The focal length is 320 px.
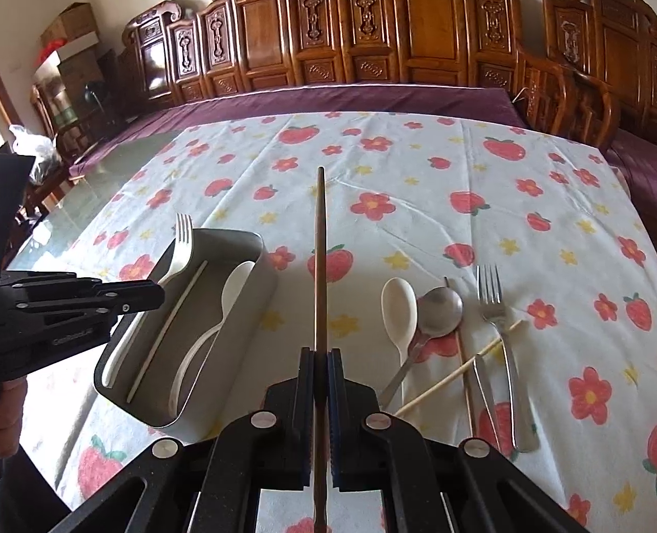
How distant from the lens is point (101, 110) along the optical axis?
4.296 ft

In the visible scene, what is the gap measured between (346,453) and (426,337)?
21.7 cm

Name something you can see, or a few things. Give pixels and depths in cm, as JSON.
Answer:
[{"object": "tray", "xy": [240, 315], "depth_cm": 26.8}, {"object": "brown chopstick", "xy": [320, 264], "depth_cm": 16.0}, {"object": "white fork", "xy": [179, 248], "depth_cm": 30.8}]

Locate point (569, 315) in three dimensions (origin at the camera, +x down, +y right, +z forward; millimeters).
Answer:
(47, 250, 254)

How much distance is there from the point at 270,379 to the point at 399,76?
1206 millimetres

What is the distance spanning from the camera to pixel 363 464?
65 millimetres

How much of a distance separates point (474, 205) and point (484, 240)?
0.064 meters

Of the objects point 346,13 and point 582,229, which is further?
point 346,13

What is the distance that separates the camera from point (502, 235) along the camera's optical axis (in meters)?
0.337

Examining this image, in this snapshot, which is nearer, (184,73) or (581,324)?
(581,324)

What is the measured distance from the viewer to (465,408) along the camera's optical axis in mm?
222

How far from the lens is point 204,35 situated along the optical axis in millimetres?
1153

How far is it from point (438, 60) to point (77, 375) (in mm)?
1359

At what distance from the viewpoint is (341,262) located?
13.59 inches

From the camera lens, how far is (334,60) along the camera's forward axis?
1.094 metres

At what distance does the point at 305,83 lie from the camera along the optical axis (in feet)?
3.934

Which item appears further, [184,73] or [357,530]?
[184,73]

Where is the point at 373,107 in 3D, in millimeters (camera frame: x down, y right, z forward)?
(-504, 142, 900)
